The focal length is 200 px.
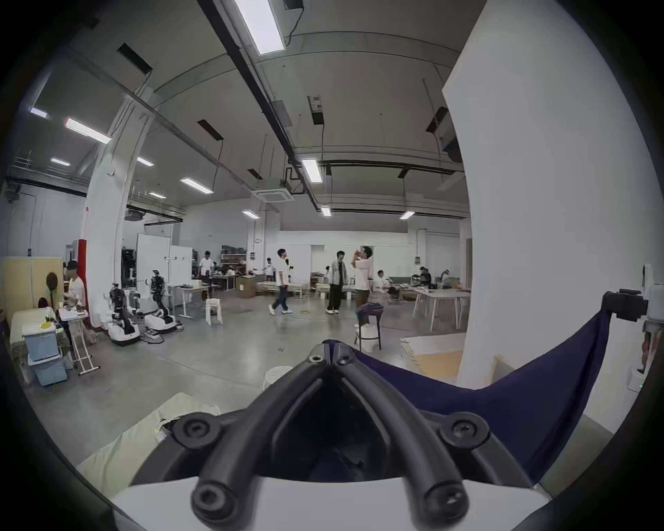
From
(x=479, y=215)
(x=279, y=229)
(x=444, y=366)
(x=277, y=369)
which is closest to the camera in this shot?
(x=479, y=215)

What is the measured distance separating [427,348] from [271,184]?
17.884 ft

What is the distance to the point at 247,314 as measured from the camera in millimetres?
4859

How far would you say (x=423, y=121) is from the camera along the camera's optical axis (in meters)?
4.207

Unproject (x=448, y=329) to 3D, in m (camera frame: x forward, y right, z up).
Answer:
(3.651, 2.524, -1.386)

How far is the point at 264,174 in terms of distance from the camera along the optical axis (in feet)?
25.746

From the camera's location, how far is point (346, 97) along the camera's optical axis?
3.683 metres

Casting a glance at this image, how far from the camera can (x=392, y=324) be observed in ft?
14.260

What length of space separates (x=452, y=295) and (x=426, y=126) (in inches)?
187.94

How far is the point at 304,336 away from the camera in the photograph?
363.5 cm

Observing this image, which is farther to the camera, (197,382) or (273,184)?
(273,184)

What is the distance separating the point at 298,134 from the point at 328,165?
7.272ft

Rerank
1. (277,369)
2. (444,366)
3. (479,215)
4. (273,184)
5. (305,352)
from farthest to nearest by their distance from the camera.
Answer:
(273,184)
(305,352)
(444,366)
(277,369)
(479,215)

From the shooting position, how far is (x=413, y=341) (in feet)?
10.481

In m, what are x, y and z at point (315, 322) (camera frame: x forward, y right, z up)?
(4.549, -0.406, -1.339)

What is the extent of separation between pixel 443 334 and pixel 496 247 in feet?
10.314

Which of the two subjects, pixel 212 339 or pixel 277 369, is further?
pixel 212 339

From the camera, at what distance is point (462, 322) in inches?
155.27

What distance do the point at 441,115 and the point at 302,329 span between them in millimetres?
6467

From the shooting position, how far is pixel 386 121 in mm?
4501

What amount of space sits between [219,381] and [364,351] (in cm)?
213.3

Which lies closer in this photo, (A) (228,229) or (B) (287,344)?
(B) (287,344)

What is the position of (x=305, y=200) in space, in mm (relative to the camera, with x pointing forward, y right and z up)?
(8553, -1228, 2987)
